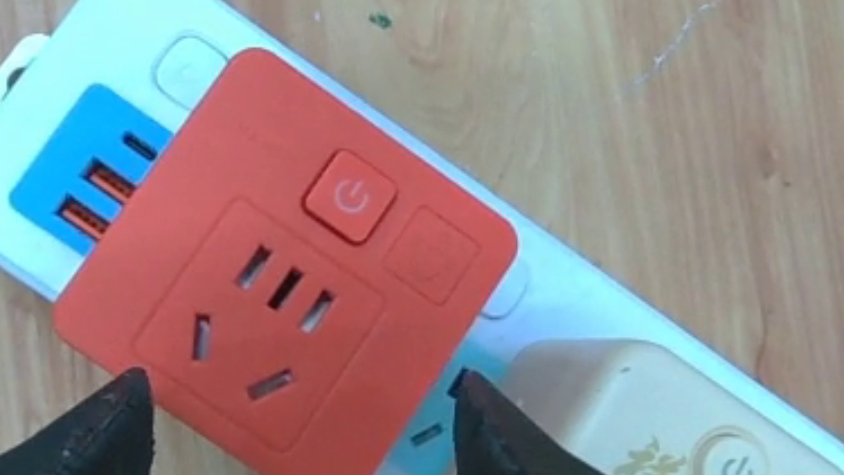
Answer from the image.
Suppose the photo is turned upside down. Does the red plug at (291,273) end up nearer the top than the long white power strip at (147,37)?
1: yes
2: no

1

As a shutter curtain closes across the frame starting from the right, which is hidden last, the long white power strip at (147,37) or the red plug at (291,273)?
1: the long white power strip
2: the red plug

1

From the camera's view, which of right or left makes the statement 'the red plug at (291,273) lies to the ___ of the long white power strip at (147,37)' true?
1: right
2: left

1

